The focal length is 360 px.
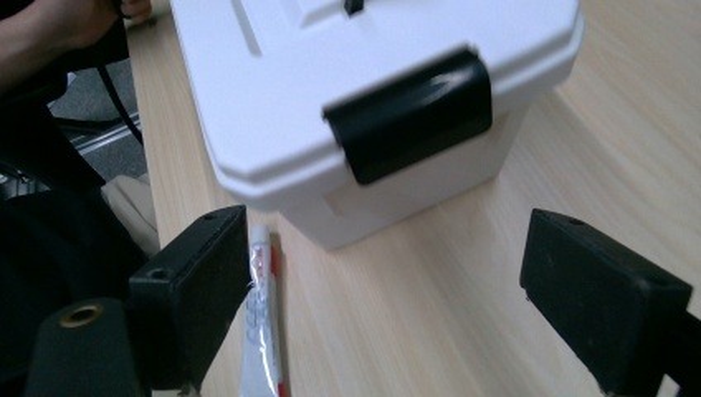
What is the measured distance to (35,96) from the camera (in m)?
0.414

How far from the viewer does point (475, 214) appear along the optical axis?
0.894 ft

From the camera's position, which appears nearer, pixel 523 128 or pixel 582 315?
pixel 582 315

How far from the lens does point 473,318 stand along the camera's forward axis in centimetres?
24.4

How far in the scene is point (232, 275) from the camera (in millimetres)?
86

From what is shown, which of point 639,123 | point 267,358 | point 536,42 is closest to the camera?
point 536,42

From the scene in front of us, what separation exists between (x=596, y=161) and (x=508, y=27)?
0.176m

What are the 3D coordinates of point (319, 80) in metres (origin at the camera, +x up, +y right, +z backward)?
(0.052, -0.013, -0.158)

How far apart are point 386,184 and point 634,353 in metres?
0.152

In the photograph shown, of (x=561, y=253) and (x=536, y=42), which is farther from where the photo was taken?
(x=536, y=42)

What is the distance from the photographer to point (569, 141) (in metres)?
0.283

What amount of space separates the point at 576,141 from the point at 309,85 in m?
0.232

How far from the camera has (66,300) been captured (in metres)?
0.313

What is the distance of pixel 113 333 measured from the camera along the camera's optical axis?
2.20 inches

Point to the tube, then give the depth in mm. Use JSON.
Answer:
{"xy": [262, 323], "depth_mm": 251}

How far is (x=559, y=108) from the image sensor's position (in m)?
0.295

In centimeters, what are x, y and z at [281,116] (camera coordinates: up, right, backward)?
(3.5, -2.9, -15.4)

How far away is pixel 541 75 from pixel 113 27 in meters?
0.496
